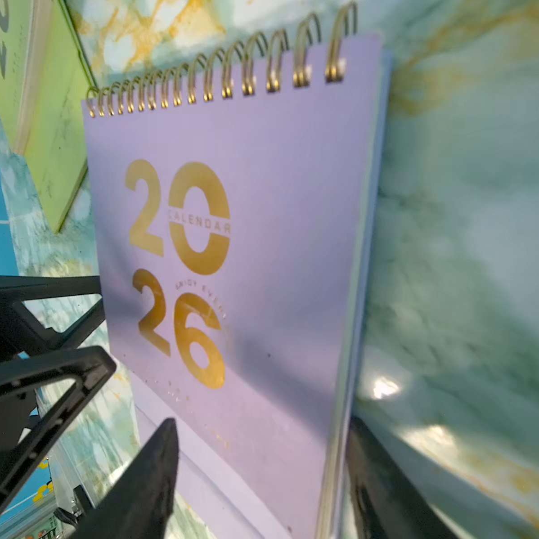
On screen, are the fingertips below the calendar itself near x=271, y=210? yes
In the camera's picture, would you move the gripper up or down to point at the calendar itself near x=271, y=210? up
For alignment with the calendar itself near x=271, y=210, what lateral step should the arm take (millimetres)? right by 5 millimetres
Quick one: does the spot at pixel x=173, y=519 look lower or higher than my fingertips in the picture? lower
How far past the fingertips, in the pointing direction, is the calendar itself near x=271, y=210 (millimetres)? 18 millimetres
